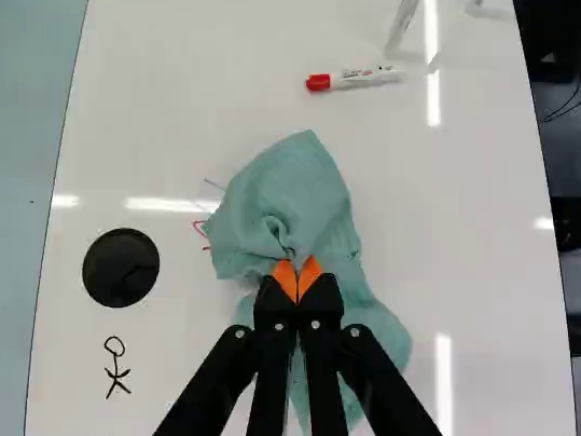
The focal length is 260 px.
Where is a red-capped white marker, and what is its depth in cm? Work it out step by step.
Position in the image: (377, 76)
Opposite edges: (306, 85), (401, 72)
Apparent size = √((401 - 306)² + (85 - 72)²) = 96 px
Actual size ≈ 11.9 cm
Distance = focal length × actual size / apparent size = 260 × 11.9 / 96 = 32.2 cm
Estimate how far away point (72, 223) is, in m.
0.309
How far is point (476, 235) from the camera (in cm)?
29.8
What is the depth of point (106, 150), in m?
0.322
